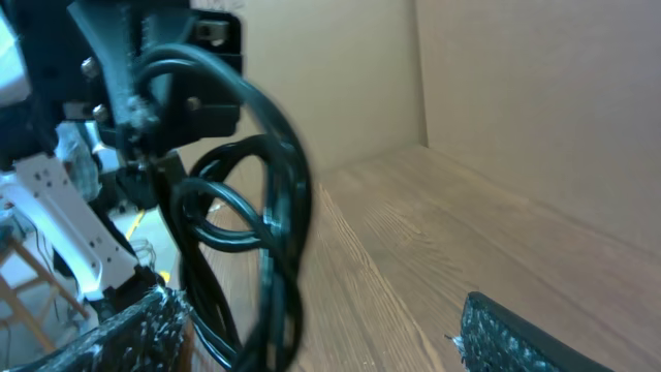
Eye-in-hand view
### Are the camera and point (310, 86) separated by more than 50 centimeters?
yep

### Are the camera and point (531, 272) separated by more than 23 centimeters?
yep

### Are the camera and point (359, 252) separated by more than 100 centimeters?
nope

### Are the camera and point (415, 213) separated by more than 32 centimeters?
yep

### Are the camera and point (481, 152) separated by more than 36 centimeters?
yep

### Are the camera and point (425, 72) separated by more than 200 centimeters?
nope

